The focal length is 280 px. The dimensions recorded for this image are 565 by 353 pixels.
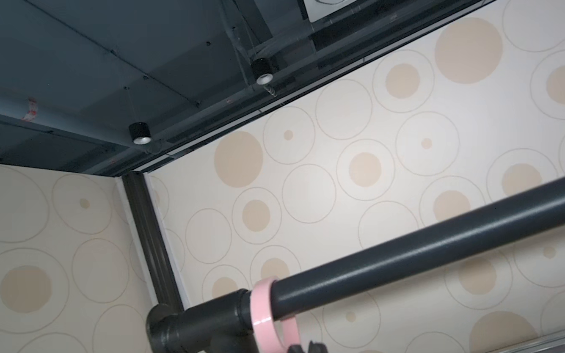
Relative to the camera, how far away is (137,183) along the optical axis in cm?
60.7

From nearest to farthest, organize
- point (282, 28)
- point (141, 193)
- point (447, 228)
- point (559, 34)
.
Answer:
point (447, 228)
point (559, 34)
point (141, 193)
point (282, 28)

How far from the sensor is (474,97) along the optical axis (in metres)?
0.457

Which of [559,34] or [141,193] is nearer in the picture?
[559,34]

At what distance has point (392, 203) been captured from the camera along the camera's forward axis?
1.582ft

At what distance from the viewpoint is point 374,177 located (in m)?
0.494

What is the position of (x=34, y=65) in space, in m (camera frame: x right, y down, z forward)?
(-2.134, -0.888, 2.719)

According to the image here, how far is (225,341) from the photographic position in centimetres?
14.7

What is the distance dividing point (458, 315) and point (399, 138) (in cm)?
29.8

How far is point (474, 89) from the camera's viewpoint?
0.458 meters

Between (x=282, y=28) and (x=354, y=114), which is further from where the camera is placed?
(x=282, y=28)

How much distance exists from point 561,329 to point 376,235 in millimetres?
316

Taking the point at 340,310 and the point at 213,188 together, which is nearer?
the point at 340,310

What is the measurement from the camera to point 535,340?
1.327 feet

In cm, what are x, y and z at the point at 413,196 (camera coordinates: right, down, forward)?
(22.8, 3.3, 47.3)

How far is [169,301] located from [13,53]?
2.999 meters

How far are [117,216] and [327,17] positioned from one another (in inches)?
93.15

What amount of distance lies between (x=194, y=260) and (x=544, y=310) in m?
0.623

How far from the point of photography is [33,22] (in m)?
2.388

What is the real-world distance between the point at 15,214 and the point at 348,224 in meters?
0.487

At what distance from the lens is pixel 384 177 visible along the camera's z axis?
0.489m

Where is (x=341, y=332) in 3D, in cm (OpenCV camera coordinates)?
(10.8, 26.6, 49.2)

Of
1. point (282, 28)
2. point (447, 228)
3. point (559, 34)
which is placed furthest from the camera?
point (282, 28)
